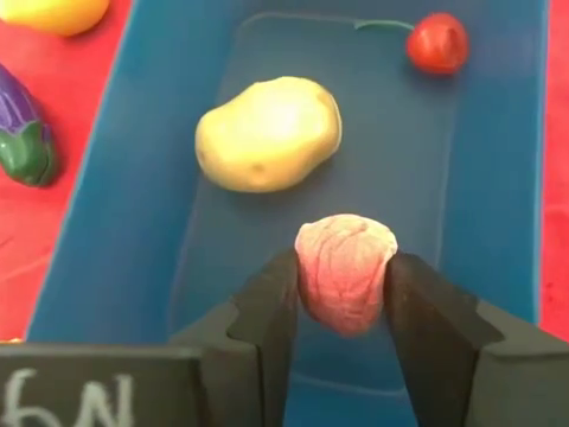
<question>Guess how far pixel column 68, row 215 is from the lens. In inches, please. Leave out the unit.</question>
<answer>4.3</answer>
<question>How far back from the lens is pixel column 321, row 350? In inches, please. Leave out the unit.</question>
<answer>6.1</answer>
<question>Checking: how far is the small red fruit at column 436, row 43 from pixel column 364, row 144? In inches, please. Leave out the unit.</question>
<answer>2.0</answer>
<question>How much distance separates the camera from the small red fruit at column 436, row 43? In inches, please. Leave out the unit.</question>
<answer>6.3</answer>
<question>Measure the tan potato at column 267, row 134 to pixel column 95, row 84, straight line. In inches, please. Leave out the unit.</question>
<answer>4.4</answer>
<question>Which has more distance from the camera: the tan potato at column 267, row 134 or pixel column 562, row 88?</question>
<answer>pixel column 562, row 88</answer>
